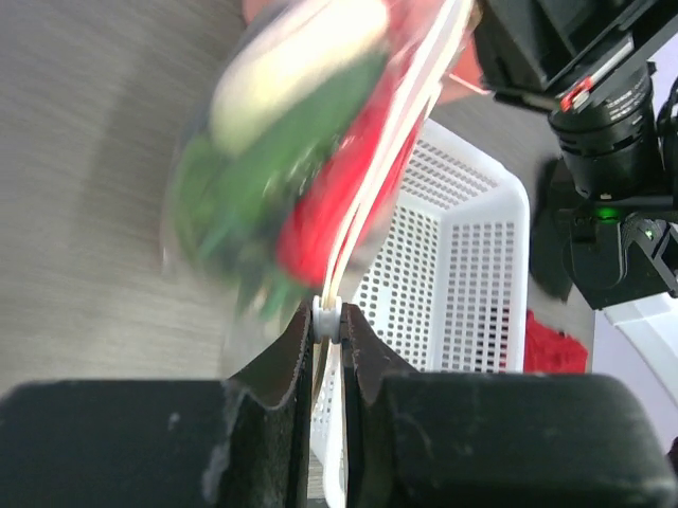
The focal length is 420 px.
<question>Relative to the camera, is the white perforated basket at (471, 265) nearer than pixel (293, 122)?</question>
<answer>nope</answer>
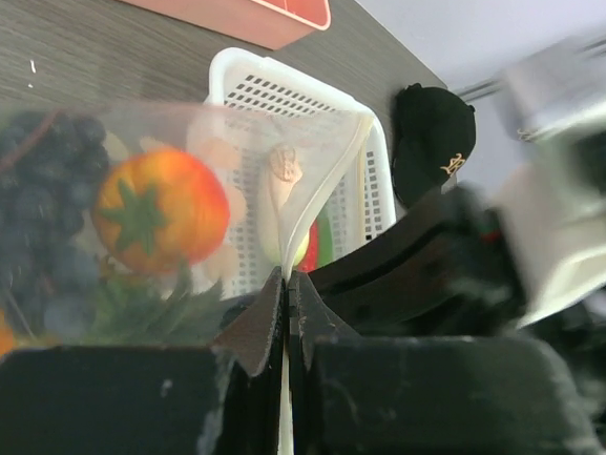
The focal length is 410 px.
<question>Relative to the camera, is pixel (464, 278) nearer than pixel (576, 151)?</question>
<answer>nope</answer>
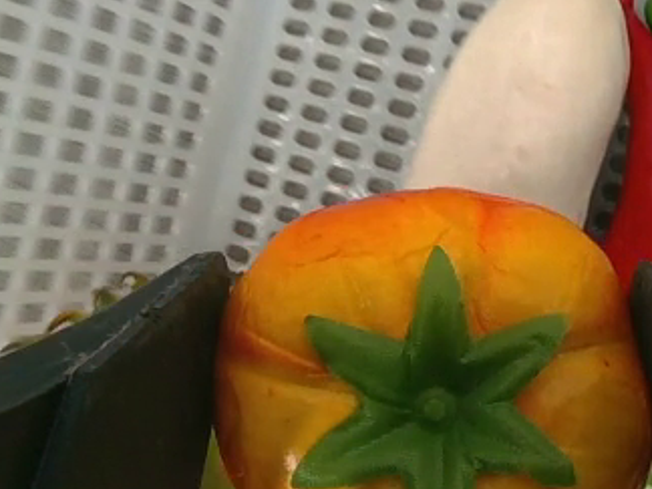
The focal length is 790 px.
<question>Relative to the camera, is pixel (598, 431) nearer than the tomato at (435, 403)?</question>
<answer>yep</answer>
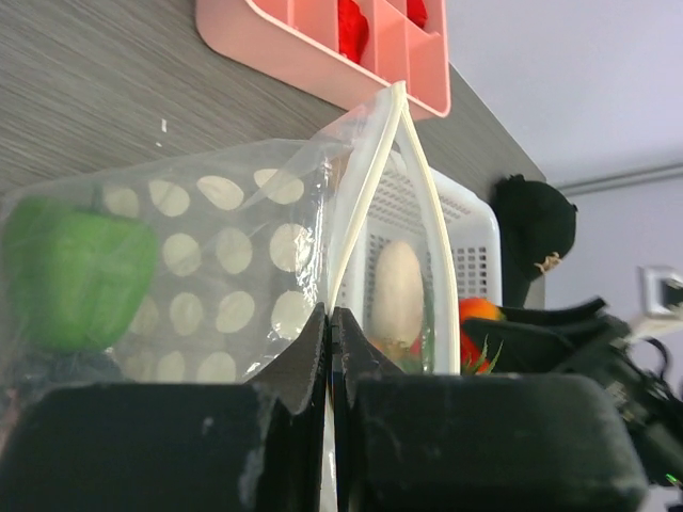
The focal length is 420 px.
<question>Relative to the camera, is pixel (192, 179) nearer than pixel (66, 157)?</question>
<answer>nope</answer>
